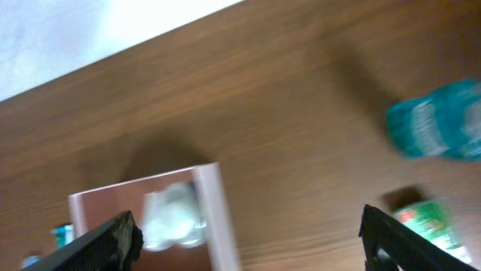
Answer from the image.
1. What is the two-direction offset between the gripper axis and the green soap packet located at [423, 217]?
Go 24.0 cm right and 15.7 cm down.
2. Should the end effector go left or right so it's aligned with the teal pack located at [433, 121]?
I'd say right.
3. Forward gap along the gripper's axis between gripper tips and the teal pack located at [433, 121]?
16.3 cm or so.
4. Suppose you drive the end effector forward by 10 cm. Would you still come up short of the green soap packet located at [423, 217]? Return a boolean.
True
